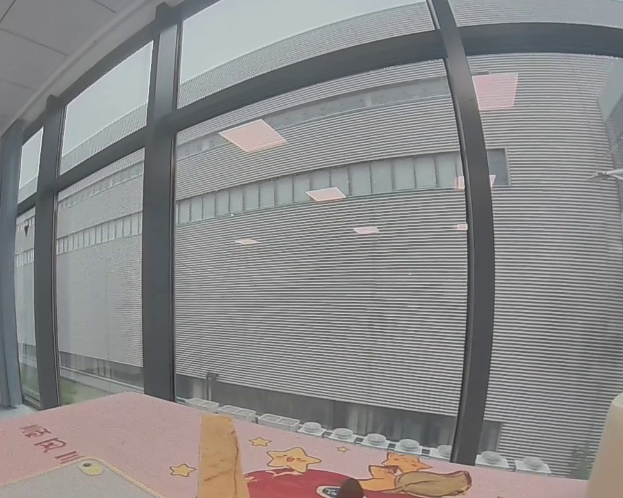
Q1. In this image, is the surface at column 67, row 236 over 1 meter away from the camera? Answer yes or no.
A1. yes

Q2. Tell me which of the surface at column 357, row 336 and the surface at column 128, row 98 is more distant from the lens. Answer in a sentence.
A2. The surface at column 128, row 98 lies farther out.

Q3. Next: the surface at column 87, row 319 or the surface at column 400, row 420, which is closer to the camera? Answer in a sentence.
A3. The surface at column 400, row 420 sits closer.

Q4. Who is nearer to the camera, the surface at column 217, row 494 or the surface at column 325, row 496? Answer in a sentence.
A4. The surface at column 217, row 494 is the nearer one.

